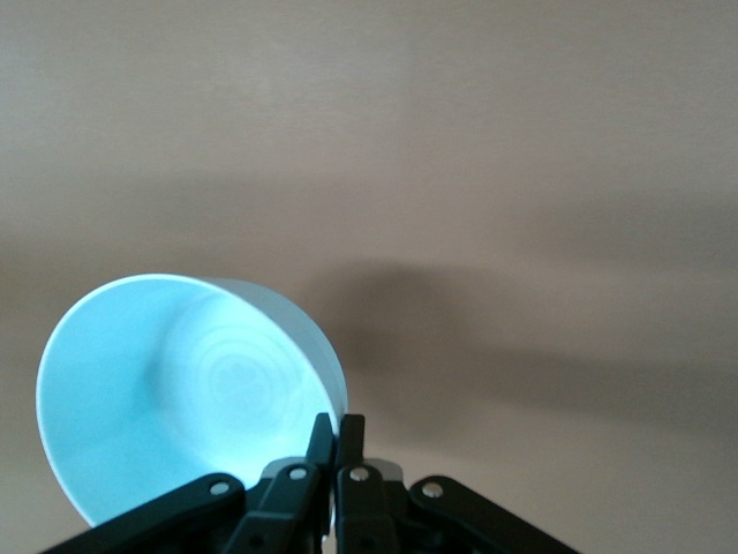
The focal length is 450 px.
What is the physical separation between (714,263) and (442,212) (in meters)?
0.131

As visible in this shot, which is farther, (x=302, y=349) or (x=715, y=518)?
(x=715, y=518)

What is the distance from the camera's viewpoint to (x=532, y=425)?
0.846ft

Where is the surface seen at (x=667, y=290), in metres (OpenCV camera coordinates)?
(0.145, 0.006, 0.218)

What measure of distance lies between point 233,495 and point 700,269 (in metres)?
0.224

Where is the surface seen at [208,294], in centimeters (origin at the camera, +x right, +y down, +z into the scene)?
(-6.8, 0.7, 18.5)

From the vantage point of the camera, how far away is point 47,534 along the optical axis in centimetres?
43.2

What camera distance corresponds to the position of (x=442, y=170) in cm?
23.1

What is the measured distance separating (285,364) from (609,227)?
0.547 feet

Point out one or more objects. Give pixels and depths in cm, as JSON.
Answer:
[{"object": "blue bowl", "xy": [174, 394], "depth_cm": 19.5}]

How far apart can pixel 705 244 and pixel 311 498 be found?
0.210m

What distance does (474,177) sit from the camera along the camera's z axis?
22.8cm

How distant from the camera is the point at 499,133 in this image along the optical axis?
218 mm

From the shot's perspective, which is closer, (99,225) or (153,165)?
(153,165)

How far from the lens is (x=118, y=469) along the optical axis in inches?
6.88

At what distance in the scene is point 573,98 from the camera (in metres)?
0.205

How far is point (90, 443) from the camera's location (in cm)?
17.1

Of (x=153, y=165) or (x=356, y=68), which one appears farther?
(x=153, y=165)
